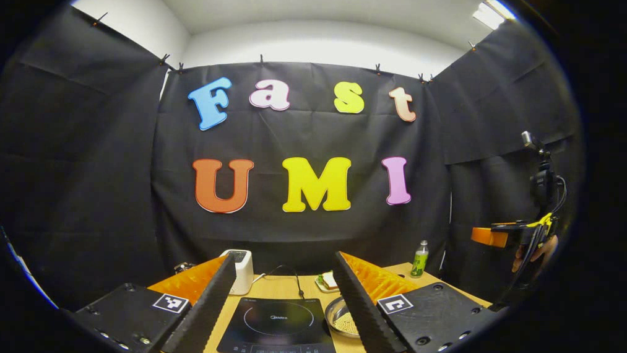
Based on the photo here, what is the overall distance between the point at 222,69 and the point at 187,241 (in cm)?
118.4

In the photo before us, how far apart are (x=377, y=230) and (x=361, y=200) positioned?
0.199m

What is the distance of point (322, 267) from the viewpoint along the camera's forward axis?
35.57 inches

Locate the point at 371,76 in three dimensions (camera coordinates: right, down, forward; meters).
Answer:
(0.395, -0.719, 1.086)

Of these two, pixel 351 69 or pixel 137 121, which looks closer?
pixel 137 121

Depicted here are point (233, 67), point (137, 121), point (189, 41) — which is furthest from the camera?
point (189, 41)

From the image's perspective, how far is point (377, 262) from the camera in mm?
926

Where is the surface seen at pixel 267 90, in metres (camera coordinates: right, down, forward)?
(-0.247, -0.549, 0.995)

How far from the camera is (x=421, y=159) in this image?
40.95 inches

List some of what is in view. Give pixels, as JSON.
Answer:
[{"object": "black induction cooktop", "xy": [276, 328]}, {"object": "pot", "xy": [343, 318]}]

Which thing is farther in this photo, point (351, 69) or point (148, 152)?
point (351, 69)

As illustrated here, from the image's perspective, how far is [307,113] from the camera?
3.313 feet

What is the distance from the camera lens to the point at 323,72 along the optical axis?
1.052 meters

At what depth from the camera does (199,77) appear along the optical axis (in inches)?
37.34

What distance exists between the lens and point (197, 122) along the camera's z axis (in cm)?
90.6

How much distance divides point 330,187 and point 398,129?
56.5 cm

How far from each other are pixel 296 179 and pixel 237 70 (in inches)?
33.57

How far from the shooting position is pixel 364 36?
4.810 ft
